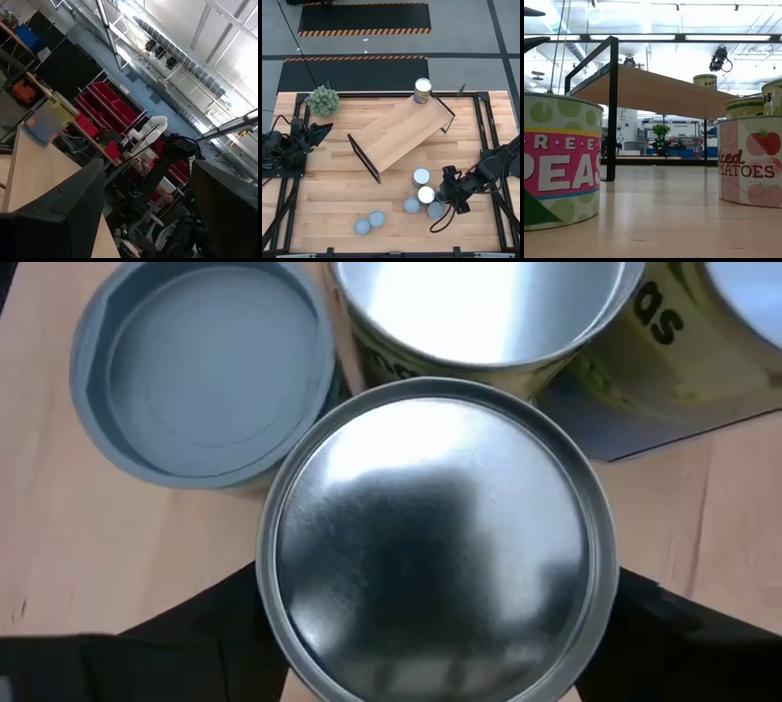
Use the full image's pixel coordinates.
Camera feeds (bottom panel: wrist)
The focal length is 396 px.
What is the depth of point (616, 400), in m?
0.121
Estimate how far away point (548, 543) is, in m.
0.072
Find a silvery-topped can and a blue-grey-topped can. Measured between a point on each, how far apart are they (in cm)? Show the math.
Silvery-topped can: at (434, 537), depth ≈ 7.2 cm
Blue-grey-topped can: at (201, 372), depth ≈ 9.7 cm
Offset across the image ≈ 6.6 cm
Depth offset = 9.7 − 7.2 = 2.5 cm
Total distance = √(offset across the image² + depth offset²) = √(6.6² + 2.5²) = 7.1 cm
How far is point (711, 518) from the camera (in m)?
0.167
